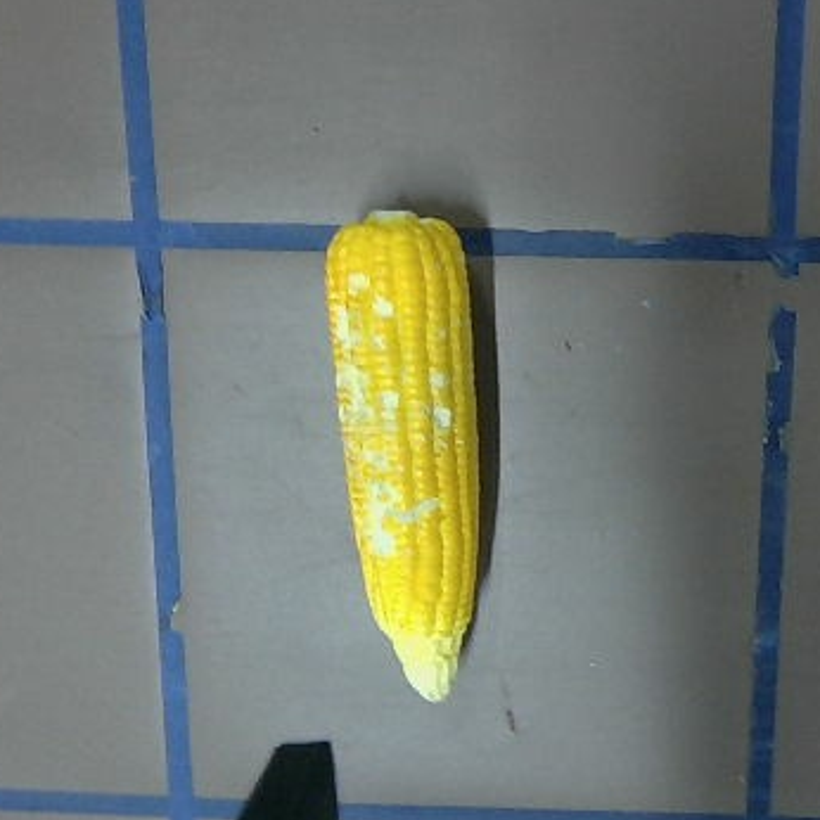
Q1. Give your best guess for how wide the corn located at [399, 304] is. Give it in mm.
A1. 45 millimetres

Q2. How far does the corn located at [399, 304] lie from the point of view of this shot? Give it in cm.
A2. 36.5 centimetres

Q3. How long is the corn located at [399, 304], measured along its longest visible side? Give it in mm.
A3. 182 millimetres

